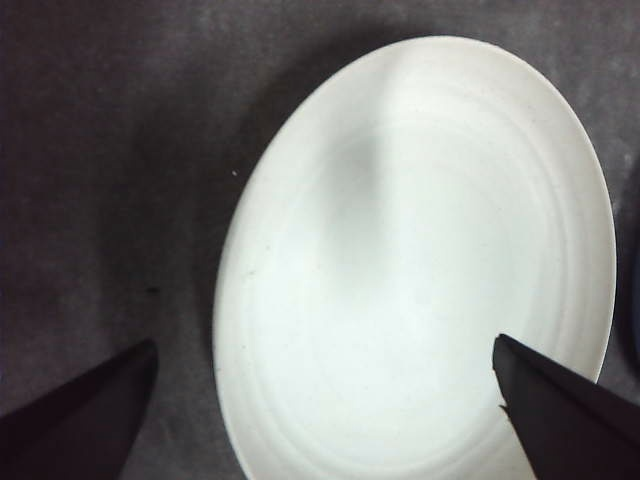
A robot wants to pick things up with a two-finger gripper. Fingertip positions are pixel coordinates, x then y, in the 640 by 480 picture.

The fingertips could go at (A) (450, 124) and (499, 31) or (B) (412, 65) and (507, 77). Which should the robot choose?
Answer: A

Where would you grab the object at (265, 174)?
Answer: [[491, 21], [499, 146]]

